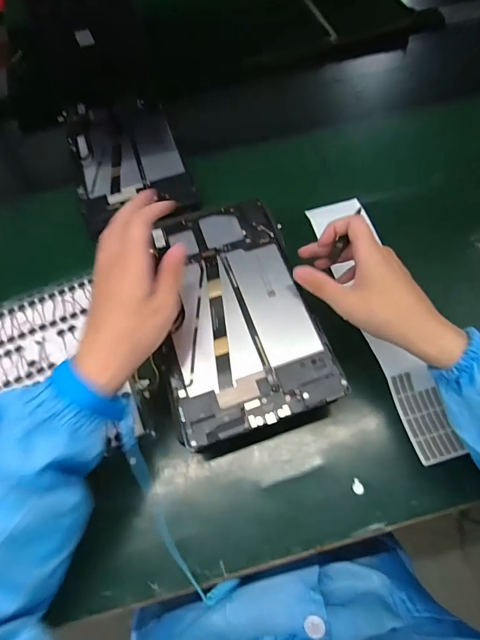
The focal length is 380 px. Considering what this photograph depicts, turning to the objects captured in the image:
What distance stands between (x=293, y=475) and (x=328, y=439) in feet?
0.161

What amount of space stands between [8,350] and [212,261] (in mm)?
246

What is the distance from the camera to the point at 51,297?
44.3cm

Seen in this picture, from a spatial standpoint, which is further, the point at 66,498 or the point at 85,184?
the point at 85,184

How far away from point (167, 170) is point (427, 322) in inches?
14.89

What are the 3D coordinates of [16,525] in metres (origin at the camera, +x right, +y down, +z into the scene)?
(-0.149, 0.137, 0.253)

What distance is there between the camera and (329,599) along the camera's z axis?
1.316 feet

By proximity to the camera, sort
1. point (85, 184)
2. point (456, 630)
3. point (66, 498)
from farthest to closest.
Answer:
point (85, 184), point (456, 630), point (66, 498)

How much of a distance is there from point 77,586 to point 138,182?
44.9 cm

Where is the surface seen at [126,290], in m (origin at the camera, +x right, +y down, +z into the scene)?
(-0.088, -0.022, 0.294)

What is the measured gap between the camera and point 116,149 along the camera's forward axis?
1.764ft

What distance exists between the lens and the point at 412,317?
0.307 meters

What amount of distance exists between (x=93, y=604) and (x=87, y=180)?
0.477 metres

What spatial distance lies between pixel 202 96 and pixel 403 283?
56.1cm

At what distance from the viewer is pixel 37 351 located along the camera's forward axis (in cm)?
41.5

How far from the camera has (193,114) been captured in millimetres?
684

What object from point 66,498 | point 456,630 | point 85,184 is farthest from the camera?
point 85,184

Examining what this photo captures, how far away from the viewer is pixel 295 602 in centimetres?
38.0

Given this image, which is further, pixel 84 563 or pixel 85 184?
pixel 85 184

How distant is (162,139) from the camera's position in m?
0.532

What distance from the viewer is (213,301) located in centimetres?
37.9

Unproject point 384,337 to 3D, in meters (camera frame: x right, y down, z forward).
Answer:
(0.123, 0.015, 0.320)

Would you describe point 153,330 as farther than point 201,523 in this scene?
No
